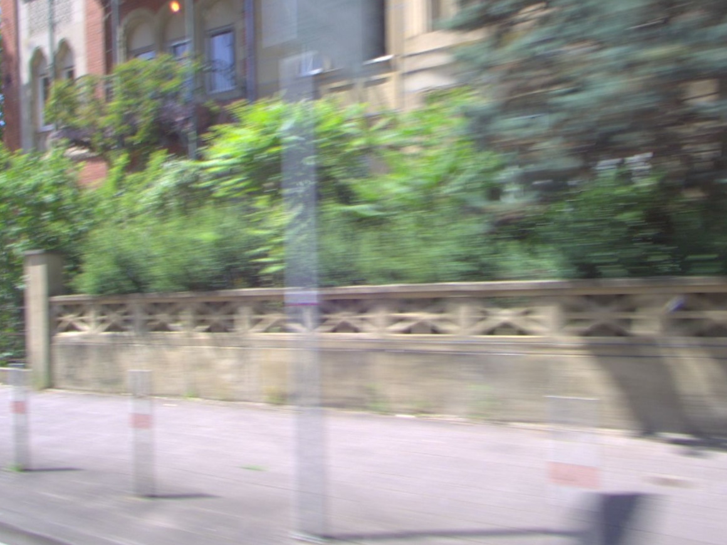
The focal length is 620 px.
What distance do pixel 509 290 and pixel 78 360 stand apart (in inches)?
251

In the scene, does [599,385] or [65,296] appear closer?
[599,385]

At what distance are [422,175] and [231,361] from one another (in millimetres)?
3880

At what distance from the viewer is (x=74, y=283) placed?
937 centimetres

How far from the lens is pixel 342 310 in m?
7.14

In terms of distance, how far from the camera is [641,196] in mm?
9020

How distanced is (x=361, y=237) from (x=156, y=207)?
5.99 meters

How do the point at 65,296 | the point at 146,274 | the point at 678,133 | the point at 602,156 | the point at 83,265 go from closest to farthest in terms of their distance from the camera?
the point at 602,156 → the point at 678,133 → the point at 146,274 → the point at 65,296 → the point at 83,265

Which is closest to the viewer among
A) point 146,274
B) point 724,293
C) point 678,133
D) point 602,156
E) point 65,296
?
point 724,293

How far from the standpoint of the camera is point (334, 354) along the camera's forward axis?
7083mm

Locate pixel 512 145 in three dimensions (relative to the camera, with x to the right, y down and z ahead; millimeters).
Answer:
(1405, -1153, 5967)

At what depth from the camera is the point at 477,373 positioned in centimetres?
636

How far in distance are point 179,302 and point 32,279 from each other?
2.91m

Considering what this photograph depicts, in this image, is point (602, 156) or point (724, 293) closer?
point (724, 293)

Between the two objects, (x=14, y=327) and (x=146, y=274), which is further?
(x=14, y=327)

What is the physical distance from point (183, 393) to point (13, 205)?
440cm

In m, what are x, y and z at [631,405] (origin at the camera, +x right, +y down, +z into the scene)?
(2.48, 1.19, 5.78)

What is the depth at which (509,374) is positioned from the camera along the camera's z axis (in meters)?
6.23

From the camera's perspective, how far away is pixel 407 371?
22.0 ft

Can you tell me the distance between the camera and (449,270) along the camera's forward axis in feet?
22.4

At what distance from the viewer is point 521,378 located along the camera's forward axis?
6.18 m

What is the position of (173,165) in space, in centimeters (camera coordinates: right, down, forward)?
(-405, -217, 1298)

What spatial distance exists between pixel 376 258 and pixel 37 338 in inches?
222
